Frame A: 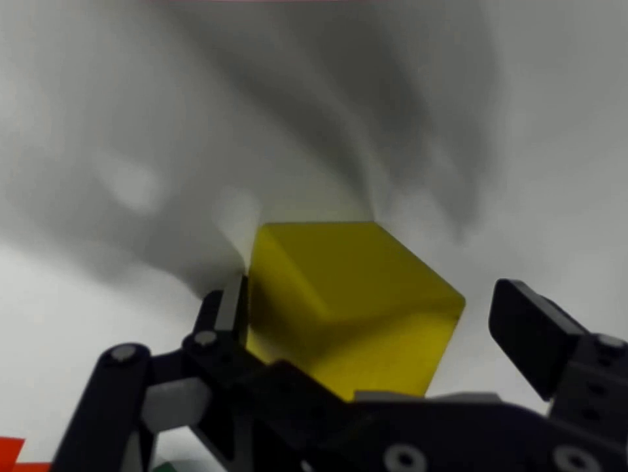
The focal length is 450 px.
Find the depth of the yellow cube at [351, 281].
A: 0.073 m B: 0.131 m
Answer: B
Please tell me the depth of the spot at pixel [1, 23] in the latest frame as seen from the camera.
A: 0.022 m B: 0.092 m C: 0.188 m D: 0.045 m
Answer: B
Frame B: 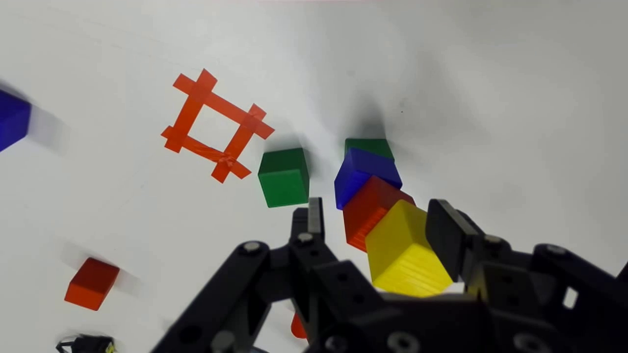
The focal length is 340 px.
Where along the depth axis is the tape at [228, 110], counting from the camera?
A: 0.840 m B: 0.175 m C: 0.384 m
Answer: C
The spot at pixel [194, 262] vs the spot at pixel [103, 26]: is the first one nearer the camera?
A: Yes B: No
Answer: B
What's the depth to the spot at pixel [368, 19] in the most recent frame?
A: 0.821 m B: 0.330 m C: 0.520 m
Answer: B
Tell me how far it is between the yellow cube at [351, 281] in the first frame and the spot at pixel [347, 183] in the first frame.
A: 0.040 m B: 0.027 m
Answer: A
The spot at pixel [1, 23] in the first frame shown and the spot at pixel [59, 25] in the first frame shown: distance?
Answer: 0.011 m.
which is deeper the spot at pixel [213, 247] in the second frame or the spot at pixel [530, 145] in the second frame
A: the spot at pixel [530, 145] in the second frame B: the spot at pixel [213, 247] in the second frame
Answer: B
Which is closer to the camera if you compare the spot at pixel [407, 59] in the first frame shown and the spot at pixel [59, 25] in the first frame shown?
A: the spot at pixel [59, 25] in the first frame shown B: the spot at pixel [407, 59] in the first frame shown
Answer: A
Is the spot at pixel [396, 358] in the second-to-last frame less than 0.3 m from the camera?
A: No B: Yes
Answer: B
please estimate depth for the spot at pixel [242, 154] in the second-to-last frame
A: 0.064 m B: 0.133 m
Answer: B
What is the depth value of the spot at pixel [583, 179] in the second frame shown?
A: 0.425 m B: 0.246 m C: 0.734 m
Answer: A
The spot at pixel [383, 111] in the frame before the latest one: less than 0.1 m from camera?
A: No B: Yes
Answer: A
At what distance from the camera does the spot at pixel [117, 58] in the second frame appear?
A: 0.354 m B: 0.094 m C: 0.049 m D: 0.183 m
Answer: A
